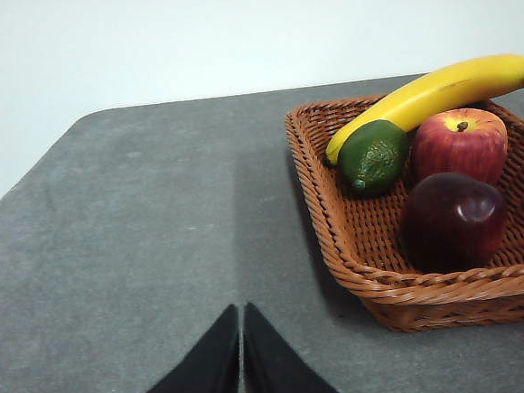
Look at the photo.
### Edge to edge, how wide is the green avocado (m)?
0.053 meters

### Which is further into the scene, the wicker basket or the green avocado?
That would be the green avocado.

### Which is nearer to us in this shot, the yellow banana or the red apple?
The red apple is closest.

